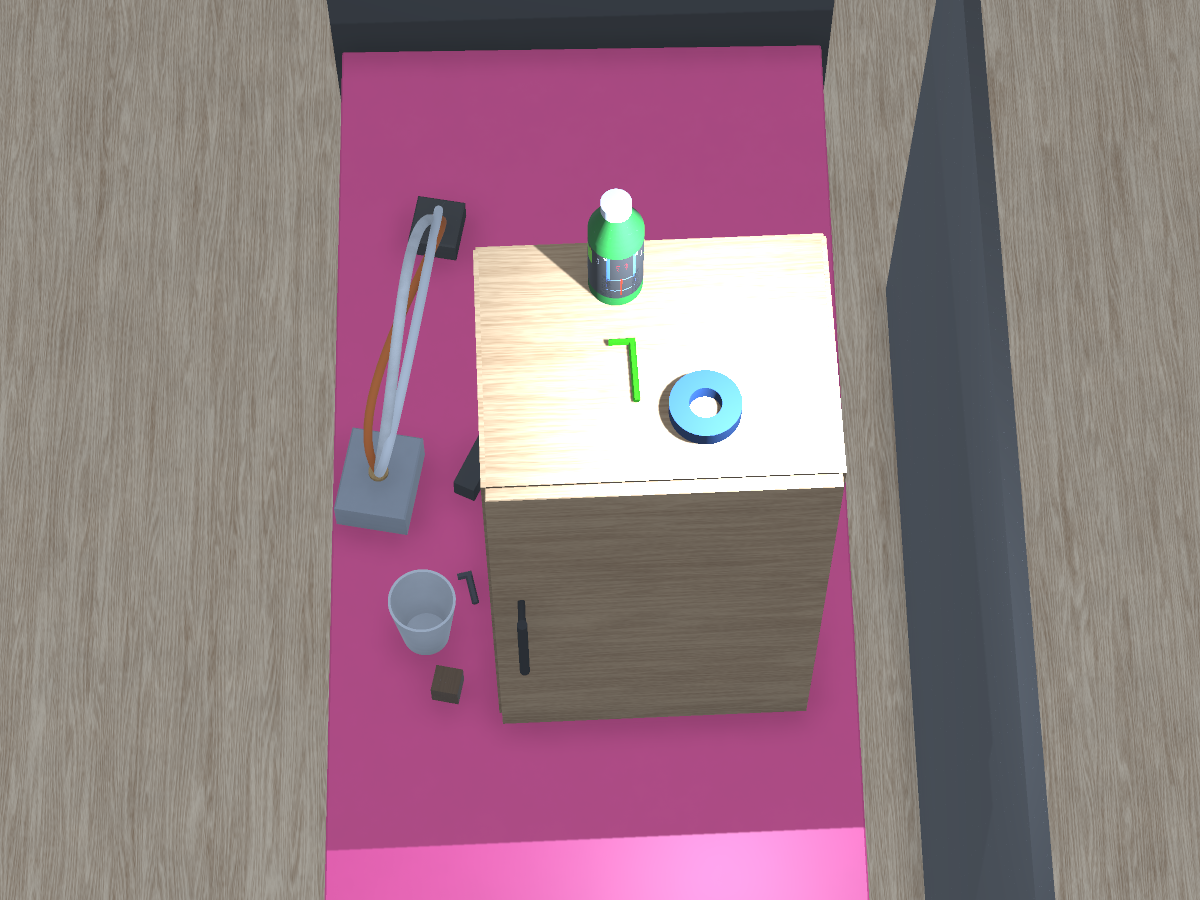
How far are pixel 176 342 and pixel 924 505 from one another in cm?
114.3

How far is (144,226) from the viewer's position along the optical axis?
180.19 inches

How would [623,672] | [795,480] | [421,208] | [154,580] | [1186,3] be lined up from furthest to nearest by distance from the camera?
[1186,3] > [154,580] > [421,208] > [623,672] > [795,480]

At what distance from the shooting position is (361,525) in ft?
11.84

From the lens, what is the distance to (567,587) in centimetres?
316.2

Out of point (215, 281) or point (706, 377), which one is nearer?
point (706, 377)

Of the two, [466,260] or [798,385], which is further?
[466,260]

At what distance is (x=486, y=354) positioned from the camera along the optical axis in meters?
3.03

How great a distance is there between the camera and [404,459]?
360.3 centimetres

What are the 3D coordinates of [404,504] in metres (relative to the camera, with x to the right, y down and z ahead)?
(-0.225, 0.063, 3.579)

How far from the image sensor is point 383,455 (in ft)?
11.55

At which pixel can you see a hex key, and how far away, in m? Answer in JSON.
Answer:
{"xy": [470, 585], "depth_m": 3.579}

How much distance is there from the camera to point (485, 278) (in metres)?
3.06

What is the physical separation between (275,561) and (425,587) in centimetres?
86.9

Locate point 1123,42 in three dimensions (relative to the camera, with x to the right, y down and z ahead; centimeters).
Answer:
(79.3, -61.7, 471.3)

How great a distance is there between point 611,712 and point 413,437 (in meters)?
0.40

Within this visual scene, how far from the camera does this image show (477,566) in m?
3.60

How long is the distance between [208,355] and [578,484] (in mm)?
1617
